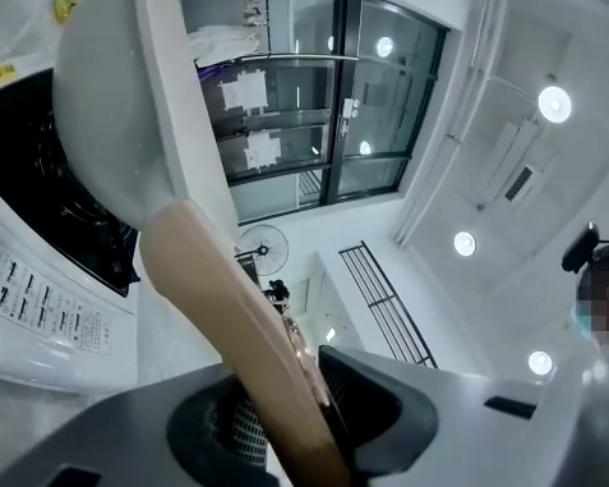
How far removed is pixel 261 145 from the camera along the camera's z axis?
264.7 centimetres

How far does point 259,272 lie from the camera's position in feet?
9.45

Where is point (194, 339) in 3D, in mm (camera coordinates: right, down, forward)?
(-315, 272, 466)

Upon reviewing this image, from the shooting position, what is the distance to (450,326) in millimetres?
3636

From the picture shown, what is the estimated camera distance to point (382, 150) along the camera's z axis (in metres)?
3.54

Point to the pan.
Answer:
(119,102)

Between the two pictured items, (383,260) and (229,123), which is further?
(383,260)

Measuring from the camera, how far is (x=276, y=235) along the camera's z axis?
2904 millimetres

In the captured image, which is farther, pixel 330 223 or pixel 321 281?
pixel 321 281

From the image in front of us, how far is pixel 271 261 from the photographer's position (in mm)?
2883

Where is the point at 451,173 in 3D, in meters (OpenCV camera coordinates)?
(3.015, -1.488, 3.370)

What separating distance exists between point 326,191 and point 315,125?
131.0 centimetres

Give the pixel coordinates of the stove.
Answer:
(7, 279)

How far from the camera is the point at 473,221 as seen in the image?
10.583 ft

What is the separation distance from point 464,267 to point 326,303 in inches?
136.09

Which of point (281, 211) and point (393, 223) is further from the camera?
point (393, 223)

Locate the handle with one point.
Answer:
(259, 357)

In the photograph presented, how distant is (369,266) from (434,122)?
3.39 meters

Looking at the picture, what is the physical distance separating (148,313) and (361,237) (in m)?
4.88

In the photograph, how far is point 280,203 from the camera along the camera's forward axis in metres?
3.68
